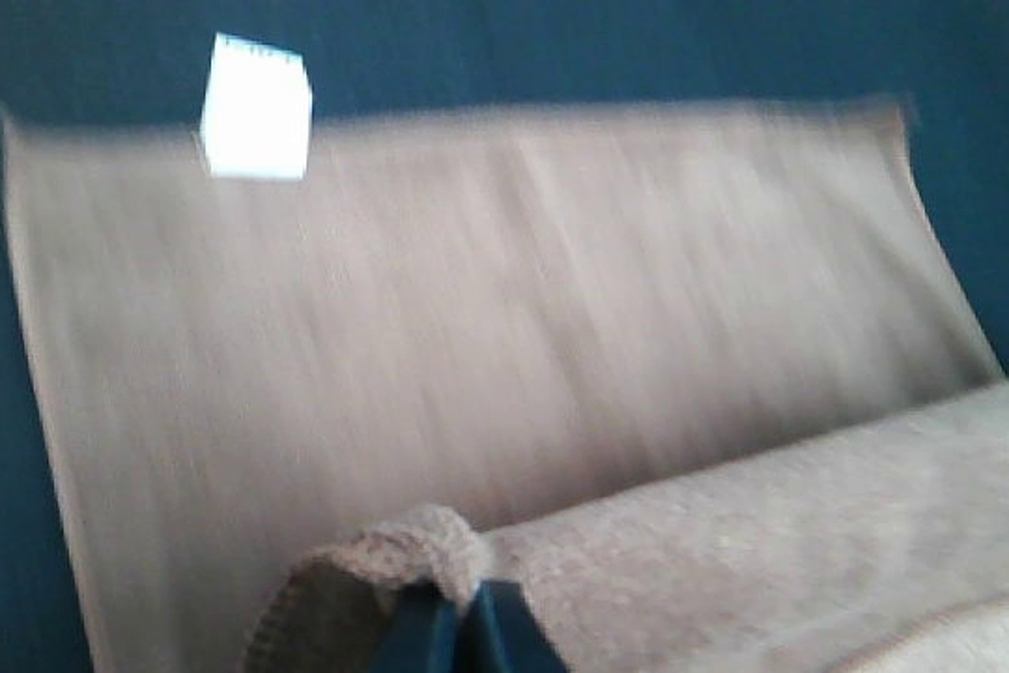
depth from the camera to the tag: 11 in
